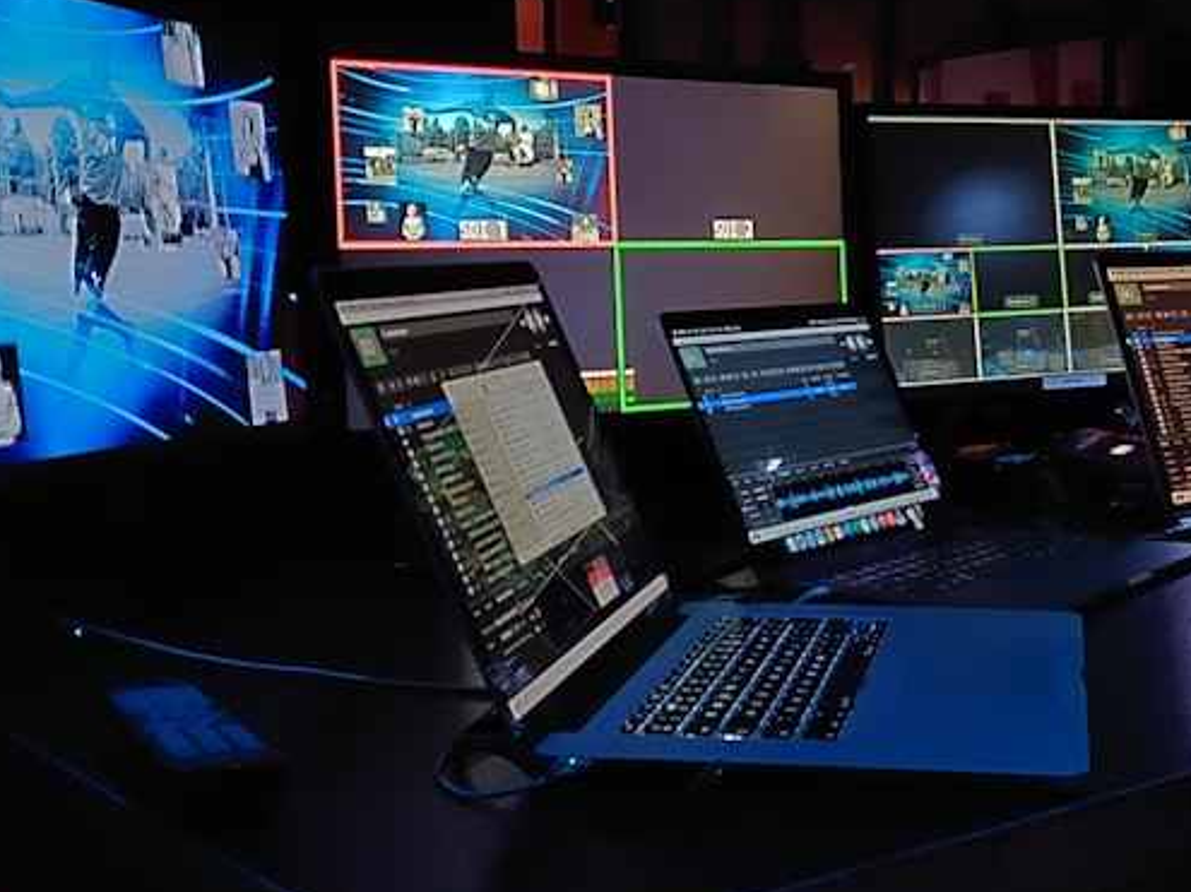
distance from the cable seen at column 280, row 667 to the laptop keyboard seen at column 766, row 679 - 0.28 metres
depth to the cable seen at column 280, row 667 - 1.08 metres
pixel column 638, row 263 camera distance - 1.52 metres
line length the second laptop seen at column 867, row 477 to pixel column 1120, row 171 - 0.49 metres
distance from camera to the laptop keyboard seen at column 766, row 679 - 0.98 metres
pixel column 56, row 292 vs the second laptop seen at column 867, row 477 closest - pixel column 56, row 292
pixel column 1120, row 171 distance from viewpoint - 1.82 metres
